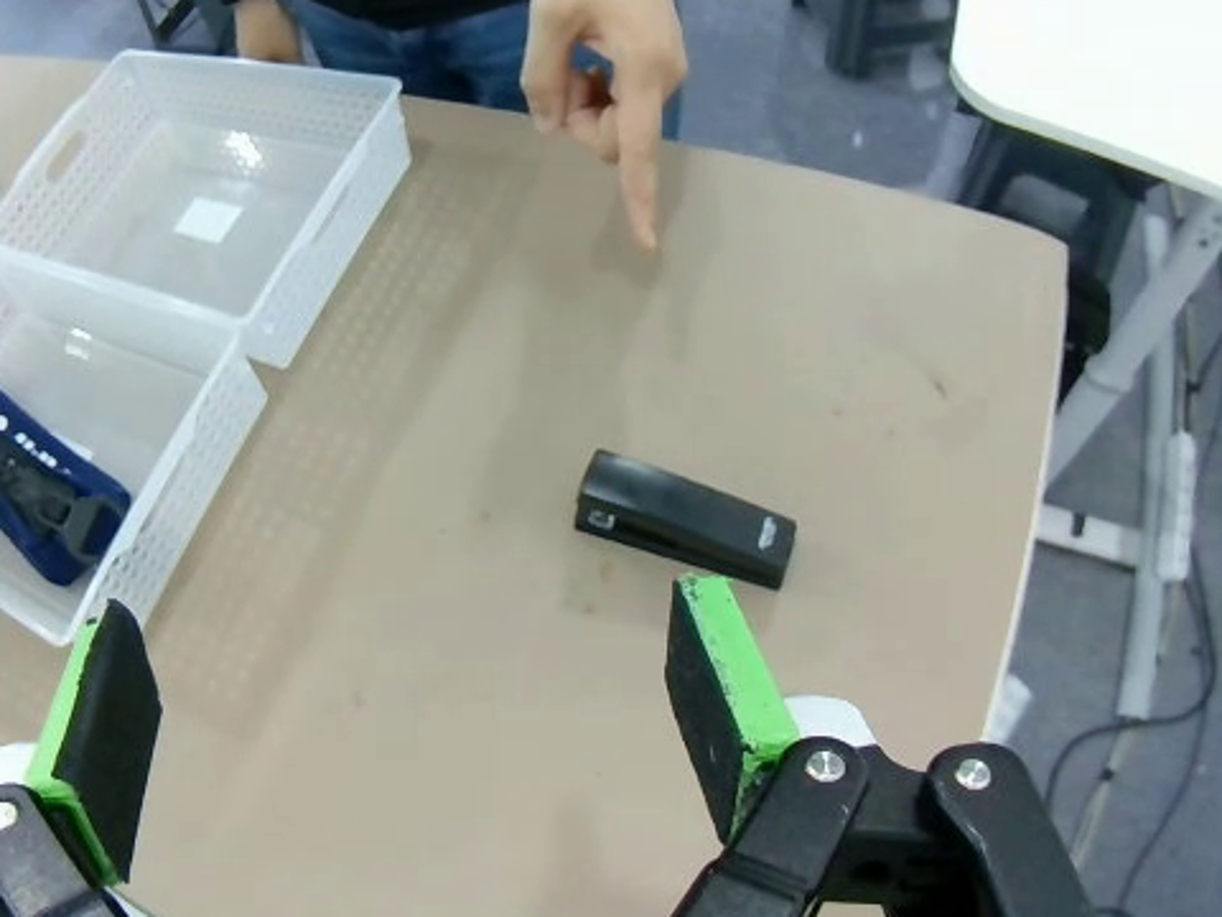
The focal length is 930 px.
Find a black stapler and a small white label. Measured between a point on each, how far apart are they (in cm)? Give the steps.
Black stapler: at (637, 503), depth ≈ 45.7 cm
Small white label: at (207, 220), depth ≈ 68.1 cm
Gap across the image ≈ 34.9 cm
Depth gap = 68.1 − 45.7 = 22.4 cm
Distance = √(gap across the image² + depth gap²) = √(34.9² + 22.4²) = 41.5 cm
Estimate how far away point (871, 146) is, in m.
1.720
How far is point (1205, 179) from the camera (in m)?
0.541
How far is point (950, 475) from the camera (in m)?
0.480
